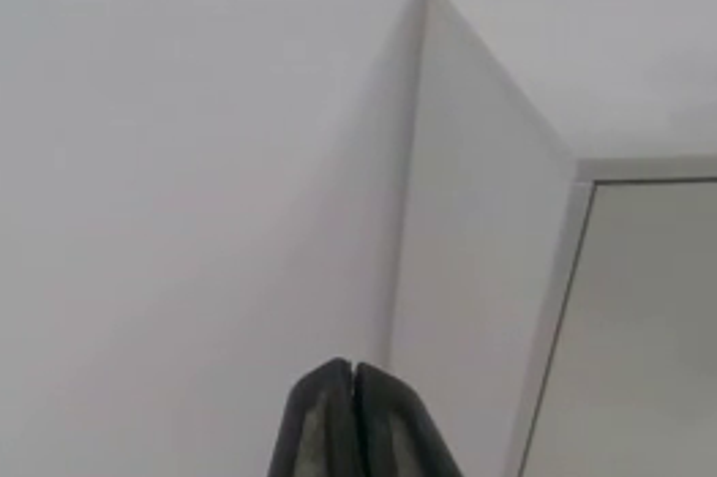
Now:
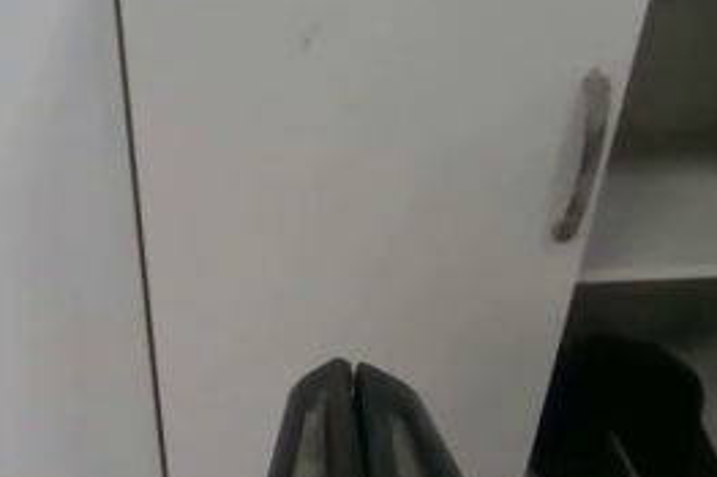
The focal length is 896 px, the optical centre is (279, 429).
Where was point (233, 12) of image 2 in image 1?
[697, 224]
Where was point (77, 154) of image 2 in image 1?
[329, 270]
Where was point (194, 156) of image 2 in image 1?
[611, 355]
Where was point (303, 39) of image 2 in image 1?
out of view
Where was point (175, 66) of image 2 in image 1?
[622, 275]
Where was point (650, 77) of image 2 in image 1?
out of view
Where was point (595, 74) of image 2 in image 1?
out of view
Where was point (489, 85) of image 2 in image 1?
out of view
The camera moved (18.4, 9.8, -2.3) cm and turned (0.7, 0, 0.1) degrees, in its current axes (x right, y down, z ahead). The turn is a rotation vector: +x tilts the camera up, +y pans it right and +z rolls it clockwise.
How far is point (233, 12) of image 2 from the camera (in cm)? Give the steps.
Same point in image 1: (697, 224)
Lens distortion: small
Corrected for the turn = (697, 224) rotated by (-0.7, 0, -0.1) degrees = (696, 235)
Parallax in x = 696 − 233 = 463 px
Pixels from centre = 696 − 279 = 417 px
Depth = (focal length × move right − pixels from centre × move ahead) ÷ parallax = (896 × 18.4 − 417 × (-2.3)) ÷ 463 = (16486.4 − (-959.1)) ÷ 463 = 17445.5 ÷ 463 = 37.7 cm
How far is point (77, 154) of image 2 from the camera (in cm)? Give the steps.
Same point in image 1: (329, 270)
Lens distortion: small
Corrected for the turn = (329, 270) rotated by (-0.7, 0, -0.1) degrees = (329, 281)
Parallax in x = 329 − 77 = 252 px
Pixels from centre = 329 − 279 = 50 px
Depth = (focal length × move right − pixels from centre × move ahead) ÷ parallax = (896 × 18.4 − 50 × (-2.3)) ÷ 252 = (16486.4 − (-115)) ÷ 252 = 16601.4 ÷ 252 = 65.9 cm
